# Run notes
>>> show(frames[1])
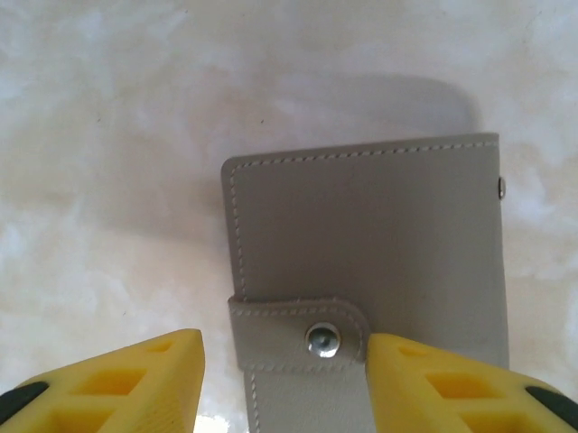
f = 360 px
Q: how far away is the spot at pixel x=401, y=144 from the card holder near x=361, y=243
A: 2.8 centimetres
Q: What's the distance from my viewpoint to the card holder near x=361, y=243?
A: 9.6 centimetres
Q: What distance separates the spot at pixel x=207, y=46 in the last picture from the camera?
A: 11.5 centimetres
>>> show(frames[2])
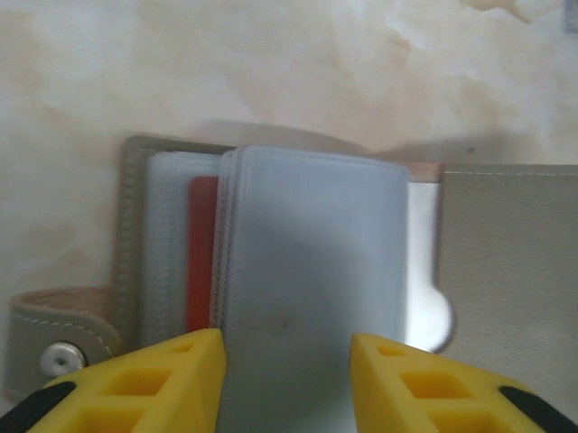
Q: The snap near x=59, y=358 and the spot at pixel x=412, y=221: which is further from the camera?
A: The spot at pixel x=412, y=221
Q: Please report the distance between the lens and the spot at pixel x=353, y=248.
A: 12.0 centimetres
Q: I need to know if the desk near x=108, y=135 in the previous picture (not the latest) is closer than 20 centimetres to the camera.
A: Yes
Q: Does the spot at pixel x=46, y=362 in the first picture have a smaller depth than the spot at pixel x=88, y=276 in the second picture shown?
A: No
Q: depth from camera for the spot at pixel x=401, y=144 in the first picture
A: 9.3 centimetres
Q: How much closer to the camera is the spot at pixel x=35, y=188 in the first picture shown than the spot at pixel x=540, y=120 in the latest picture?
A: 2.5 centimetres
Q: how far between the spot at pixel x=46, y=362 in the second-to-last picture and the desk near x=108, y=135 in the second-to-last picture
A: 8.8 centimetres
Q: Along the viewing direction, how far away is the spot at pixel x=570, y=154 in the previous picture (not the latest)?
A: 10.7 centimetres
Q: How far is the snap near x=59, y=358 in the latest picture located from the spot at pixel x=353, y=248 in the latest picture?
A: 9.1 centimetres
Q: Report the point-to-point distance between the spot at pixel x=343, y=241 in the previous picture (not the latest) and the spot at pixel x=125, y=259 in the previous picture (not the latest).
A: 7.7 centimetres
